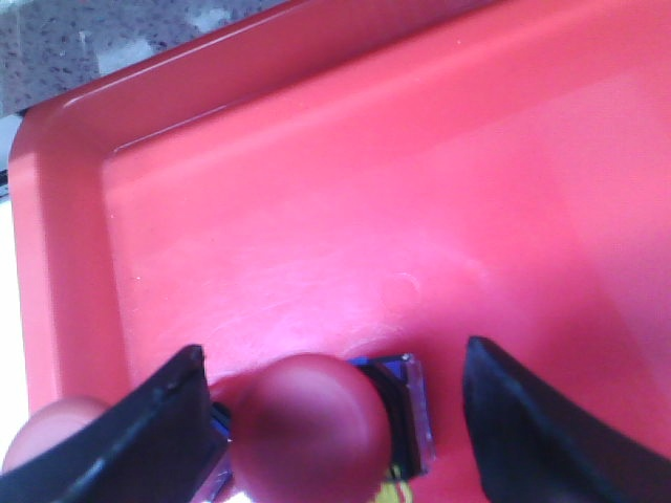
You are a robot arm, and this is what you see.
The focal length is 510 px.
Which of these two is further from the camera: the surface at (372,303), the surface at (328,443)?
The surface at (372,303).
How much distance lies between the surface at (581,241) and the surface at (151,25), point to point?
~16.7 centimetres.
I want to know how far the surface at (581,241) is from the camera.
~18.9 centimetres.
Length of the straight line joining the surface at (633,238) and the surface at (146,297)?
~19.0 centimetres.
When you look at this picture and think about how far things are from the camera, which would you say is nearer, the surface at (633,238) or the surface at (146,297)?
The surface at (633,238).
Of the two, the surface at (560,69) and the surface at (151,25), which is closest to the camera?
The surface at (151,25).
